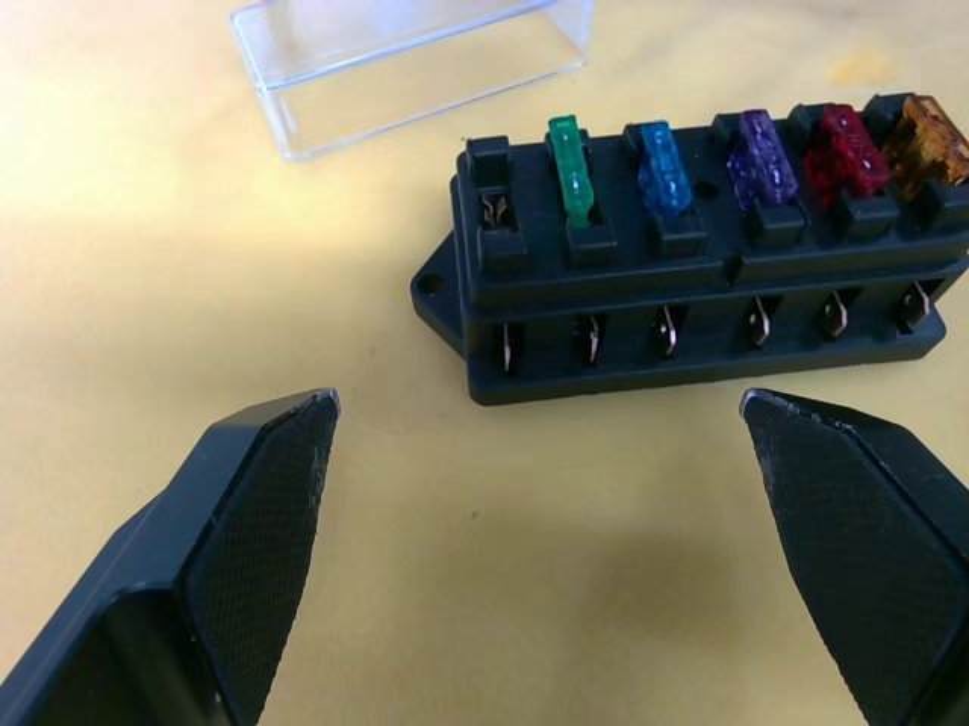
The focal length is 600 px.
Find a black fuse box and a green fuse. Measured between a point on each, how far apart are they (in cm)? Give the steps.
Black fuse box: pixel (638, 298), depth ≈ 10.8 cm
Green fuse: pixel (563, 129), depth ≈ 11.4 cm
Offset in the image plane ≈ 3.6 cm
Depth offset = 11.4 - 10.8 = 0.6 cm
Straight-line distance = √(offset in the image plane² + depth offset²) = √(3.6² + 0.6²) = 3.6 cm
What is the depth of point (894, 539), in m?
0.065
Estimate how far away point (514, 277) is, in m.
0.104
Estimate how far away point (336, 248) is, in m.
0.144
